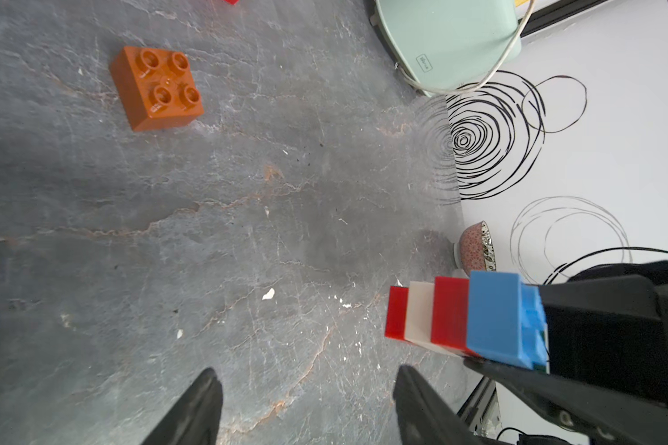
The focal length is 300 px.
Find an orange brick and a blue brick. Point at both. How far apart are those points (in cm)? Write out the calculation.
Orange brick: at (159, 94), depth ≈ 14.5 cm
Blue brick: at (505, 303), depth ≈ 12.4 cm
Difference in the image plane ≈ 17.7 cm
Depth difference = 14.5 − 12.4 = 2.1 cm
Distance = √(difference in the image plane² + depth difference²) = √(17.7² + 2.1²) = 17.8 cm
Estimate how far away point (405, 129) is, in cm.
48.8
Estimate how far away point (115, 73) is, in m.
0.145
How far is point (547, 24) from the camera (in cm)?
68.8
